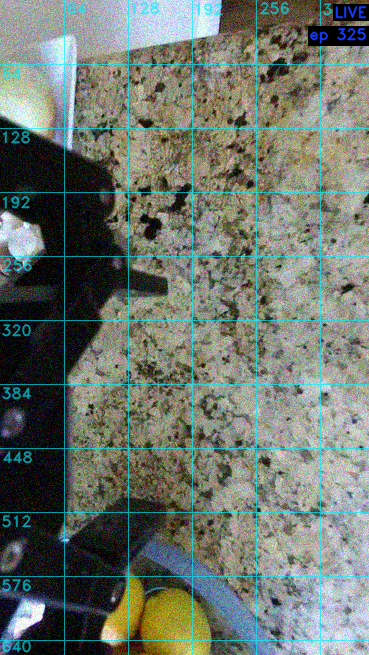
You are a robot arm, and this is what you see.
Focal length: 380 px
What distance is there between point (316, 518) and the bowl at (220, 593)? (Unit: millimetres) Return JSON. {"value_mm": 107}
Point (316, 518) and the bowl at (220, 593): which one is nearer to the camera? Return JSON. {"value": "bowl at (220, 593)"}
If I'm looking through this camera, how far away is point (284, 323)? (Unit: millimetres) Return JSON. {"value_mm": 333}
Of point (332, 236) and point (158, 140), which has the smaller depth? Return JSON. {"value": "point (332, 236)"}
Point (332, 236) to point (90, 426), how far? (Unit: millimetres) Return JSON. {"value_mm": 315}
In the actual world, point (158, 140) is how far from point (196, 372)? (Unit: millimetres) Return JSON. {"value_mm": 236}
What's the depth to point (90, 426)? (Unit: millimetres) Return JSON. {"value_mm": 422}
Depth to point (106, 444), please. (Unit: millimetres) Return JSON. {"value_mm": 413}
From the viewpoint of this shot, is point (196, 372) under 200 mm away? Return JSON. {"value": false}
